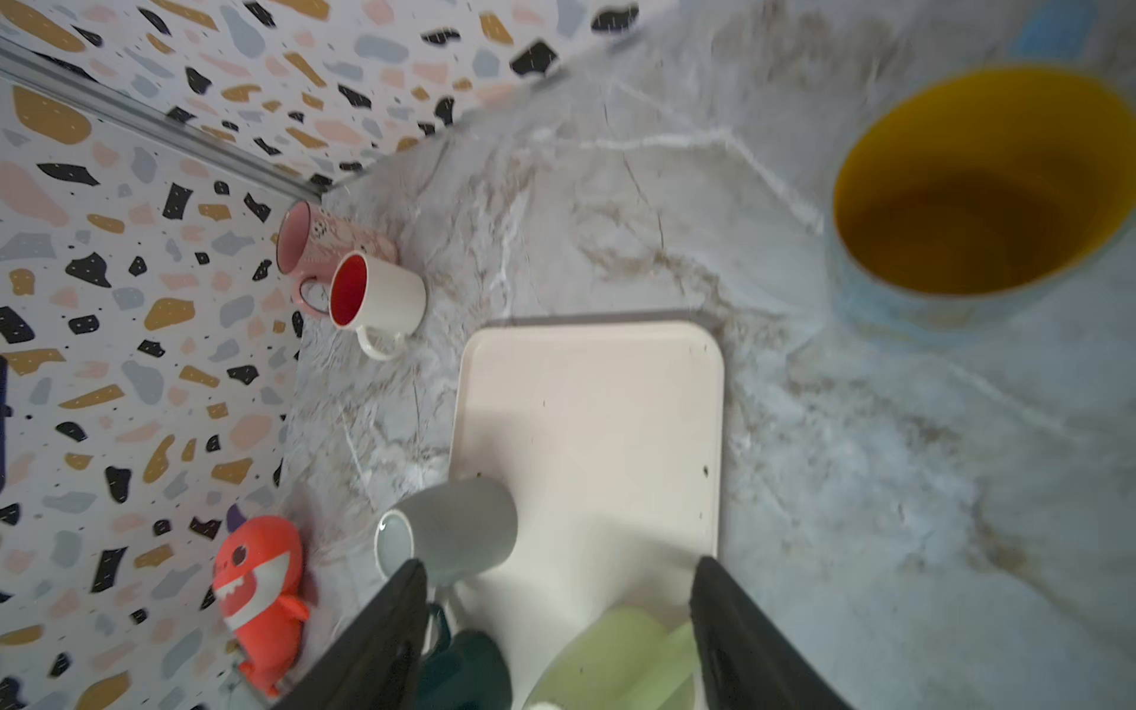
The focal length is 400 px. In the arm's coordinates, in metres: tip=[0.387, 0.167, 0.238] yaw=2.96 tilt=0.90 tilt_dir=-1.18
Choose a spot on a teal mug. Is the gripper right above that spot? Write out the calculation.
Teal mug: at (463, 678)
Spot straight below the gripper: (745, 506)
Error right in the picture ~ -0.226 m
Error up in the picture ~ -0.136 m
Picture right, in the arm's axes = (cos(yaw), sin(yaw)) = (cos(2.96), sin(2.96)) = (-0.984, 0.181)
Picture up, in the arm's axes = (-sin(yaw), cos(yaw)) = (-0.181, -0.984)
Move = error right * picture right + error up * picture up = -0.226 * (-0.984, 0.181) + (-0.136) * (-0.181, -0.984) = (0.247, 0.093) m
Goal = tip + move = (0.387, 0.167) + (0.247, 0.093) = (0.634, 0.260) m
Distance to move = sqrt(0.247**2 + 0.093**2) = 0.264 m
Lined up (within 0.02 m)? 0.264 >= 0.02, so no
